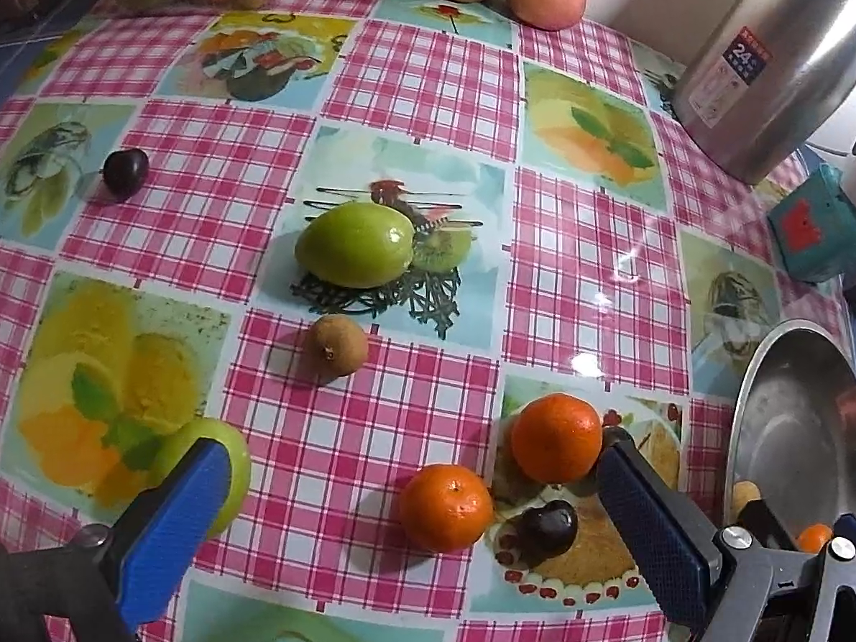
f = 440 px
The green fruit located at x=356, y=245 — how wide is it in reality? [m] about 0.051 m
checking depth order, the green fruit located at x=356, y=245 or the kiwi located at x=444, y=249 nearer the camera? the green fruit
